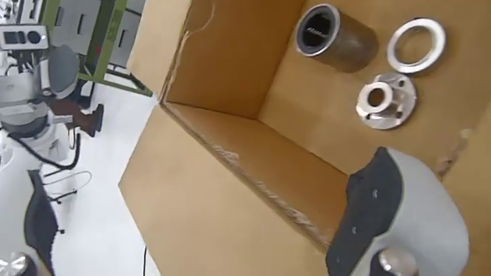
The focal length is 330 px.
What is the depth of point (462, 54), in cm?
26.5
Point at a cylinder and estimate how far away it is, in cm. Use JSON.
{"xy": [338, 39], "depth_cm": 30.1}
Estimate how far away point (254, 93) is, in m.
0.45
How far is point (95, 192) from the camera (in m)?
3.04
